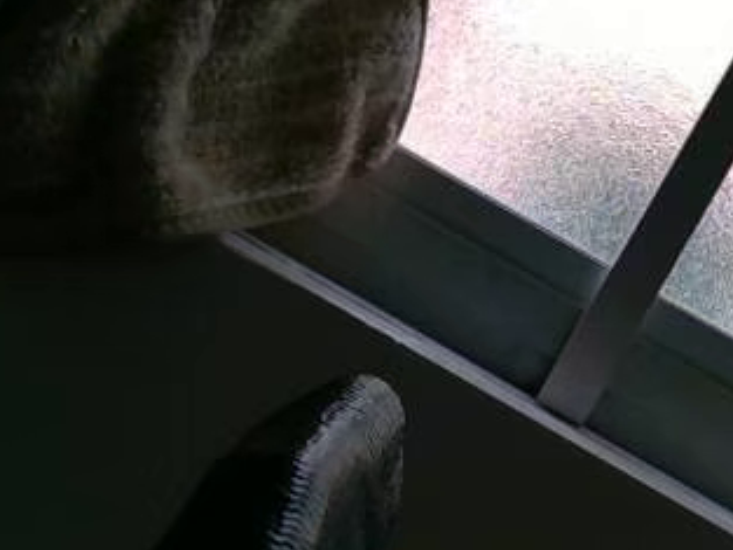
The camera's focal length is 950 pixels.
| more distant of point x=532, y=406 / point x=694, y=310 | point x=694, y=310 |
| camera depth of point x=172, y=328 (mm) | 288 |
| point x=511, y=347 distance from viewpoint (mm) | 355 |
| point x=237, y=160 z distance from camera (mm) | 304 |
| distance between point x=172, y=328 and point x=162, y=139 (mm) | 55 |
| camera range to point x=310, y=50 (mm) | 319 |
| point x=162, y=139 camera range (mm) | 275 |
